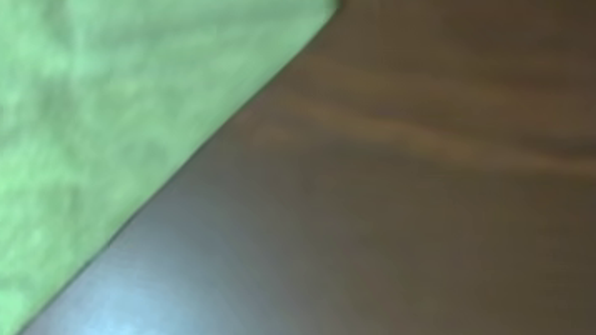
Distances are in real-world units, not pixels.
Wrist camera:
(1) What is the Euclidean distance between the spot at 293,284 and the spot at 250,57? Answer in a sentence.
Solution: The vector from the spot at 293,284 to the spot at 250,57 has a length of 130 mm.
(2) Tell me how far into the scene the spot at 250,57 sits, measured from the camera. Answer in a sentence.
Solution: In this image, the depth of the spot at 250,57 is roughly 306 mm.
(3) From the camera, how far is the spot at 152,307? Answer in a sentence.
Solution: The image puts the spot at 152,307 at a depth of 315 mm.
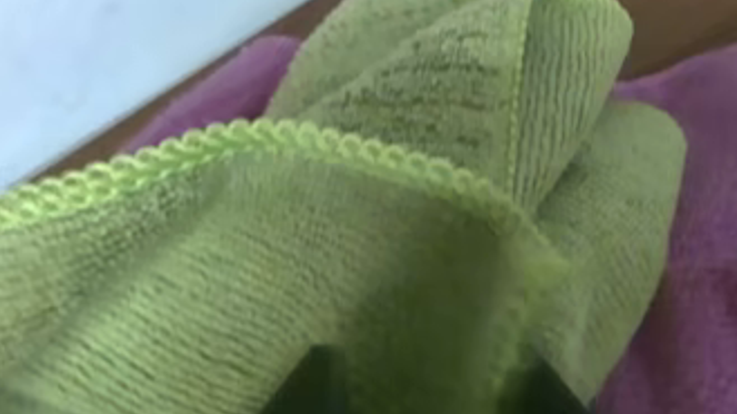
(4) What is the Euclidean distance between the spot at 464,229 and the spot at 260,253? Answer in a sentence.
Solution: The vector from the spot at 464,229 to the spot at 260,253 has a length of 31 mm.
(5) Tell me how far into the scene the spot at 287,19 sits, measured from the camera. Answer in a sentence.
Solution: In this image, the depth of the spot at 287,19 is roughly 294 mm.
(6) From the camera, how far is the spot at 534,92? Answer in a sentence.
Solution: The image puts the spot at 534,92 at a depth of 138 mm.
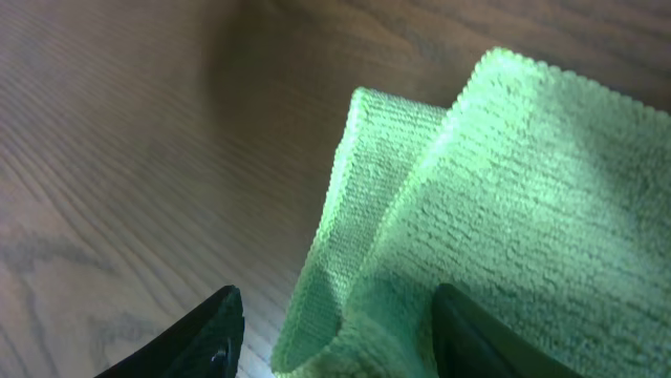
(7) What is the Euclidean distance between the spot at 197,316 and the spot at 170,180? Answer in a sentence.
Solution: The vector from the spot at 197,316 to the spot at 170,180 has a length of 148 mm.
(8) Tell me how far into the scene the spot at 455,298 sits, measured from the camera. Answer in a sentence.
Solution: In this image, the depth of the spot at 455,298 is roughly 83 mm.
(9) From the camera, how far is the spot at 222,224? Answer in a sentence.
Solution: The image puts the spot at 222,224 at a depth of 184 mm.
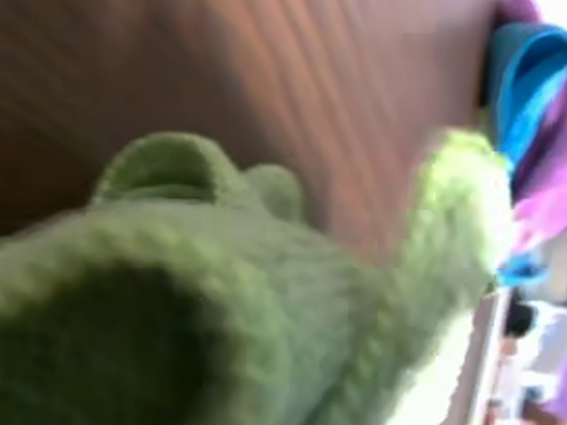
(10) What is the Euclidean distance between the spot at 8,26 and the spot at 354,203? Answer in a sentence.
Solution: The vector from the spot at 8,26 to the spot at 354,203 has a length of 185 mm.
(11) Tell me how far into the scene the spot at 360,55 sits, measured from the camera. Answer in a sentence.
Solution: In this image, the depth of the spot at 360,55 is roughly 232 mm.
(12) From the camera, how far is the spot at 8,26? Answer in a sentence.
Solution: The image puts the spot at 8,26 at a depth of 87 mm.
